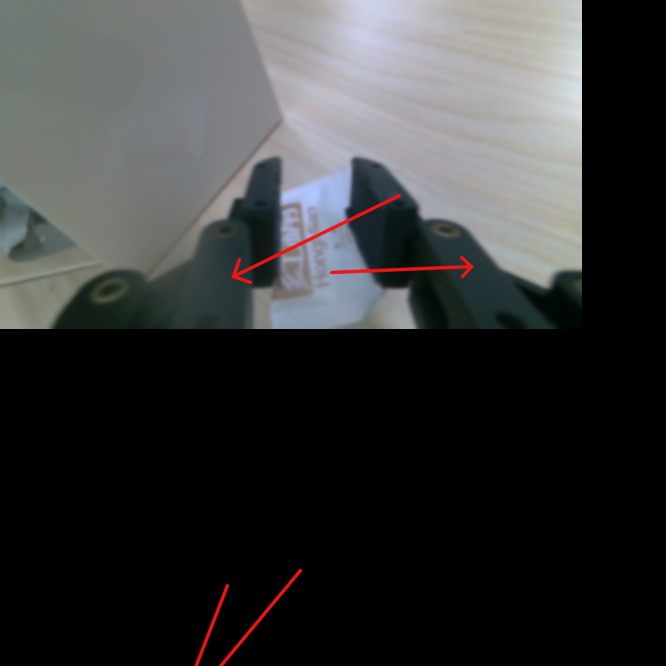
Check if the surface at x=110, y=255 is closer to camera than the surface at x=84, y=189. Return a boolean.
false

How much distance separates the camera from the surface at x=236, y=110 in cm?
15.3 cm

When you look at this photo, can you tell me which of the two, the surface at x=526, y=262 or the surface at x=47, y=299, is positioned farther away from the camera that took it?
the surface at x=47, y=299

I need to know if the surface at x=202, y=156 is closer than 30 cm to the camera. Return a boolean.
true

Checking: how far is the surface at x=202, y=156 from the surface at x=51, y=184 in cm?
6.2 cm

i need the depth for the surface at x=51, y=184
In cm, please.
9.8 cm

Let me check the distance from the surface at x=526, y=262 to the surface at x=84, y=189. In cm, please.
17.5 cm

